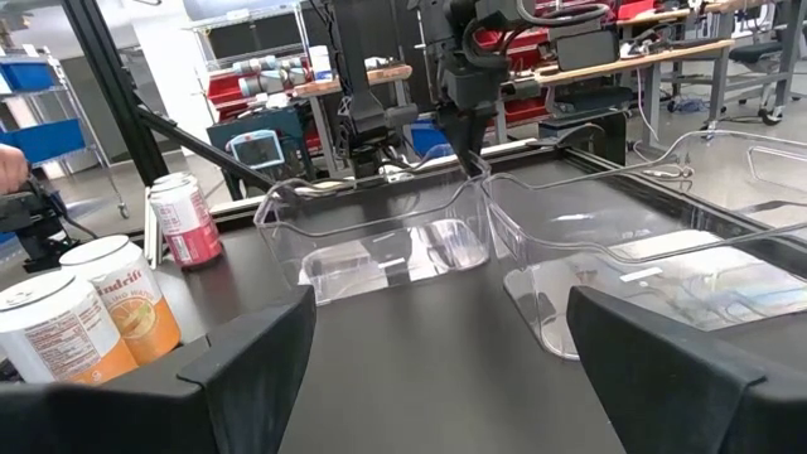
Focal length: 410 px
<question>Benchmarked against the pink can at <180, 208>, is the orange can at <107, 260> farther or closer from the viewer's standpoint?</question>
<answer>Closer</answer>
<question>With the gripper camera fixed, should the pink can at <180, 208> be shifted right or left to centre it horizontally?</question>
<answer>Right</answer>
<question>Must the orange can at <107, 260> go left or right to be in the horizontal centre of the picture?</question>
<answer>Right</answer>
